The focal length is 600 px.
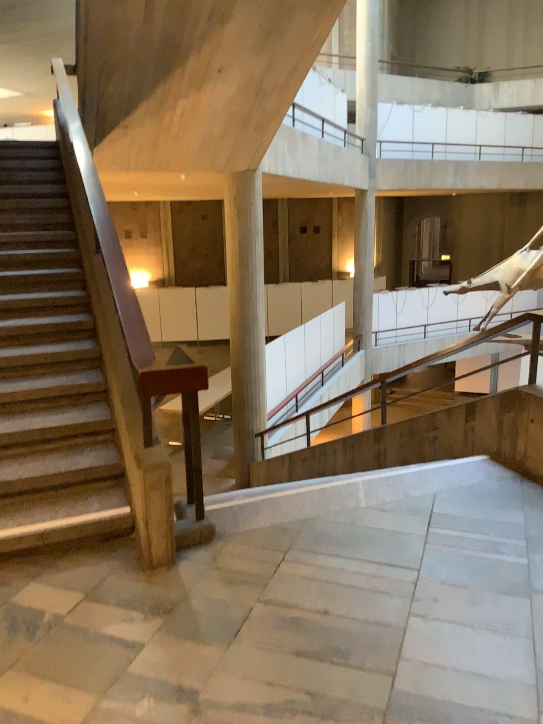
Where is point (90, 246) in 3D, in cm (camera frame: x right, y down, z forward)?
(-109, -65, 364)

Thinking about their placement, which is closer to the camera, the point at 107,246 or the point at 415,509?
the point at 415,509

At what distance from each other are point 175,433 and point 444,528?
1617 mm

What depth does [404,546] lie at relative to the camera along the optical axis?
9.41ft

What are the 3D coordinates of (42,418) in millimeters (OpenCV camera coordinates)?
(-1370, 388, 3615)

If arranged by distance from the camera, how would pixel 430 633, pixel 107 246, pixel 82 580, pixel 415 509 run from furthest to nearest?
pixel 107 246
pixel 415 509
pixel 82 580
pixel 430 633

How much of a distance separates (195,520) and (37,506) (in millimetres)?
852

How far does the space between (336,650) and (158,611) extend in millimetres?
747

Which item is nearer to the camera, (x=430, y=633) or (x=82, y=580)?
(x=430, y=633)

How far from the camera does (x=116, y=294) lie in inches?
134

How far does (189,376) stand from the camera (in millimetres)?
2666

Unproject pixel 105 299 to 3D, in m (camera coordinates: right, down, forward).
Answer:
(-0.94, -0.31, 3.43)

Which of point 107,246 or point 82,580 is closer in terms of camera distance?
point 82,580

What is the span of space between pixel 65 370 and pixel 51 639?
74.2 inches

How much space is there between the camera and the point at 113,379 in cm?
328

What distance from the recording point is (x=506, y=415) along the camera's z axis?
148 inches

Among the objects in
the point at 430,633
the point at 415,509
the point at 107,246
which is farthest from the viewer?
the point at 107,246

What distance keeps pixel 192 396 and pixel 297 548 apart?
2.94ft

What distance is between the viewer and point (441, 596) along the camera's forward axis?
247 centimetres

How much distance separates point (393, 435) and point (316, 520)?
190 centimetres

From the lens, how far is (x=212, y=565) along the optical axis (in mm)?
2760

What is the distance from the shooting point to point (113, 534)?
304 cm

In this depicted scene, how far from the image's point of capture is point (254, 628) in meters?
2.33
